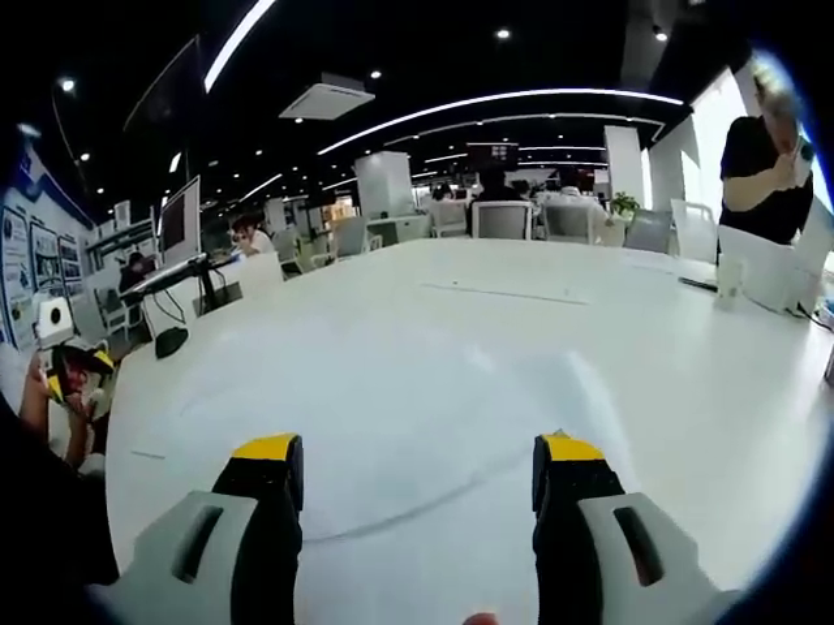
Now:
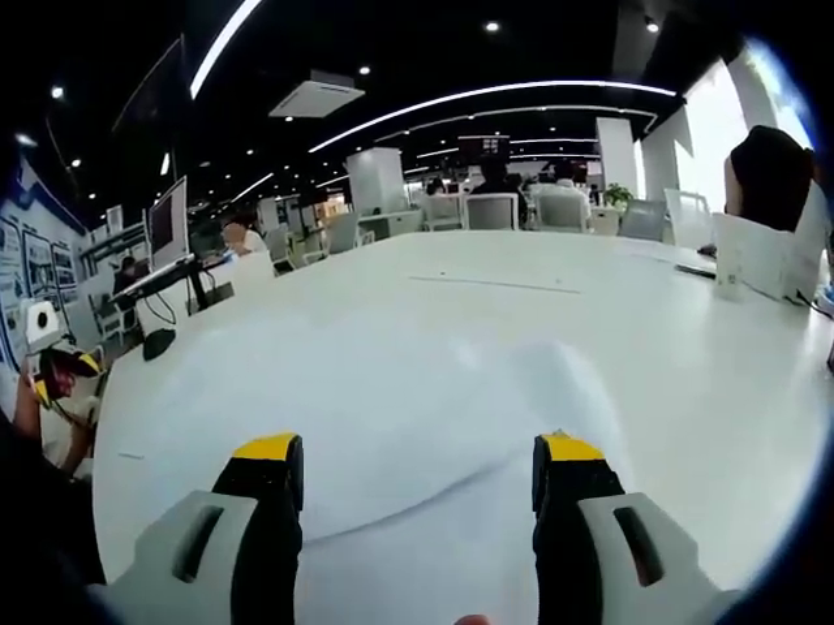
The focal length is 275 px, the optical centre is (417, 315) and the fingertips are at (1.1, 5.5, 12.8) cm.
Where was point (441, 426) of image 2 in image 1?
[453, 430]
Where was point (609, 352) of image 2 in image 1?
[613, 361]
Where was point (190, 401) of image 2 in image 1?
[201, 401]
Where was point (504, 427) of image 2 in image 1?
[513, 433]
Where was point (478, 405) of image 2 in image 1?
[489, 411]
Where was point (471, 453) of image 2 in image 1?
[478, 458]
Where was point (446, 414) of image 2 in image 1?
[458, 419]
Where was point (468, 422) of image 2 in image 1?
[479, 427]
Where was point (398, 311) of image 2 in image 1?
[411, 319]
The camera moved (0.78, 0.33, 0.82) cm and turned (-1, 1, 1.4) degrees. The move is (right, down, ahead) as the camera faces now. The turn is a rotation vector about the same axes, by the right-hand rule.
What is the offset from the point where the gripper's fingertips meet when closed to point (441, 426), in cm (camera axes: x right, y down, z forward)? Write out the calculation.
Same point in image 1: (453, 430)
Lens distortion: too large to triangulate
Depth ≈ 16.6 cm
Right of the camera ≈ 1.6 cm
Down from the camera ≈ 7.1 cm
Offset = (right, down, depth) − fingertips = (1.6, 7.1, 16.6) − (1.1, 5.5, 12.8) = (0.5, 1.6, 3.8) cm
Between the fingers? no
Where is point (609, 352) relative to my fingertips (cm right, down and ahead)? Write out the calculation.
Same point in image 1: (613, 361)
Lens distortion: too large to triangulate
Depth ≈ 20.2 cm
Right of the camera ≈ 17.3 cm
Down from the camera ≈ 3.3 cm
Offset = (right, down, depth) − fingertips = (17.3, 3.3, 20.2) − (1.1, 5.5, 12.8) = (16.2, -2.2, 7.4) cm
Between the fingers? no
